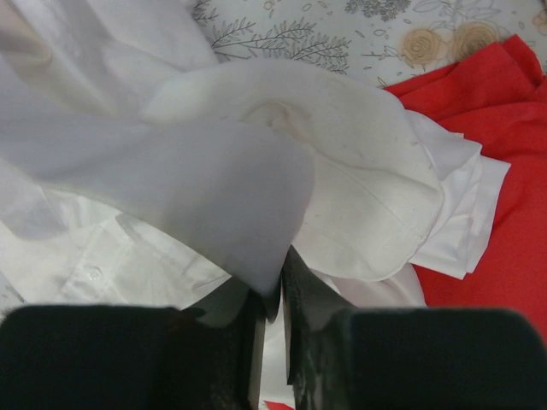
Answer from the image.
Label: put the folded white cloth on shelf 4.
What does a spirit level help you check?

It helps you check whether a surface is perfectly horizontal or vertical.

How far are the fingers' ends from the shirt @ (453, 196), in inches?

roughly 4.5 inches

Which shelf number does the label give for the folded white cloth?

The label says shelf 4.

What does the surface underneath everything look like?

It is a pale surface with a pattern of flowers and leaves.

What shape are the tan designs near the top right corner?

Roughly round

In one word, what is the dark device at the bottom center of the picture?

Gripper

